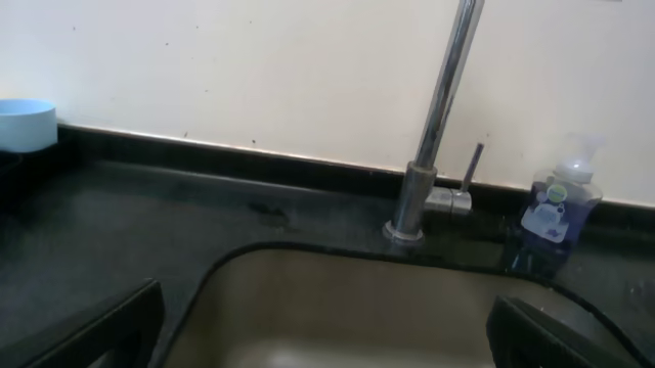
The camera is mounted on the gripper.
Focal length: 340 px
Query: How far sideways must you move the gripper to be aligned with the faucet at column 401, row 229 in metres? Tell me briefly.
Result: 0.081 m right.
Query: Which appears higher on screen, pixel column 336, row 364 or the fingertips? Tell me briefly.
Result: In the picture, the fingertips appear higher than pixel column 336, row 364.
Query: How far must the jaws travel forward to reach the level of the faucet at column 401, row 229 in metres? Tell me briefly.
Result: About 0.281 m along the axis.
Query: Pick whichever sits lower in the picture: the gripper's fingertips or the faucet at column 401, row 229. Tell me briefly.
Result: In the picture, the gripper's fingertips appear lower than the faucet at column 401, row 229.
